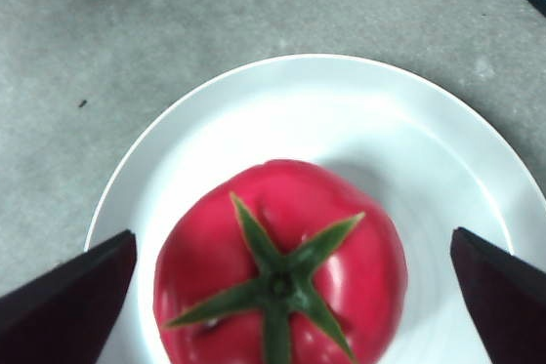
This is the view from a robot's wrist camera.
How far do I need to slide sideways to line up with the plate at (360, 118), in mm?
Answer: Relative to the jaws, the side-to-side position of the plate at (360, 118) is 28 millimetres right.
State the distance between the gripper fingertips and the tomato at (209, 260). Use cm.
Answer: Straight-line range from the fingertips to the tomato at (209, 260): 2.6 centimetres.
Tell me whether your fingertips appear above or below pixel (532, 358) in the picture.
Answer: In the picture, the fingertips are above pixel (532, 358).
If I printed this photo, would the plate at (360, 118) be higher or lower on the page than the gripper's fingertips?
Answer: In the photo, the plate at (360, 118) appears higher than the gripper's fingertips.
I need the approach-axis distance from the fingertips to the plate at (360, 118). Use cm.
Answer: Along the tool axis, the plate at (360, 118) sits beyond the tool tip by 7.4 centimetres.
